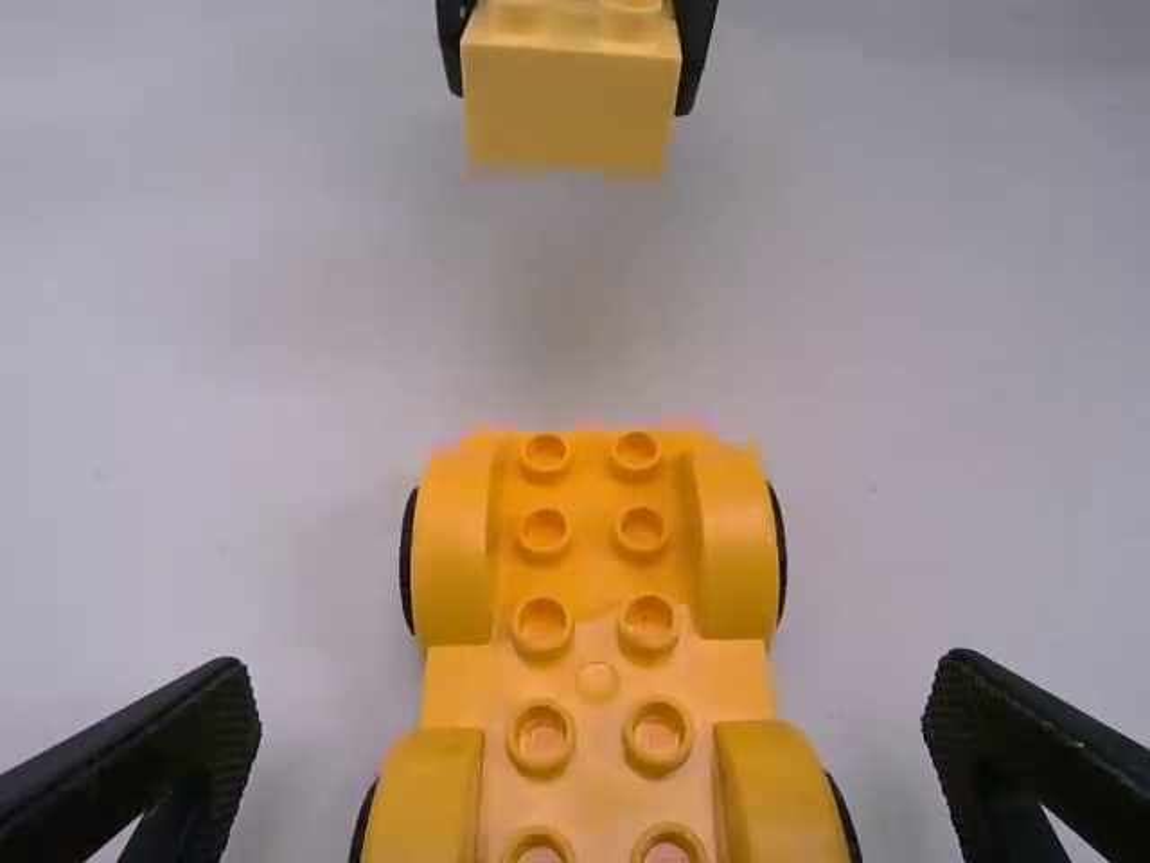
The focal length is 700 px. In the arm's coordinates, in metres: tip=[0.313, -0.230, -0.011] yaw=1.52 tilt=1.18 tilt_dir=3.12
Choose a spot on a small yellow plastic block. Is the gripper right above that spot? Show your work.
Small yellow plastic block: pixel (568, 80)
Going straight down, the gripper lands at: (596, 708)
Error right in the image ≈ -0.001 m
Error up in the image ≈ 0.070 m
Image right, in the arm's axes = (cos(yaw), sin(yaw)) = (cos(1.52), sin(1.52)) = (0.051, 0.999)
Image up, in the arm's axes = (-sin(yaw), cos(yaw)) = (-0.999, 0.051)
Move = error right * image right + error up * image up = -0.001 * (0.051, 0.999) + 0.070 * (-0.999, 0.051) = (-0.070, 0.003) m
Goal = tip + move = (0.313, -0.230) + (-0.070, 0.003) = (0.243, -0.227) m
Distance to move = sqrt((-0.070)^2 + 0.003^2) = 0.070 m
Lined up (within 0.02 m)? 0.070 >= 0.02, so no
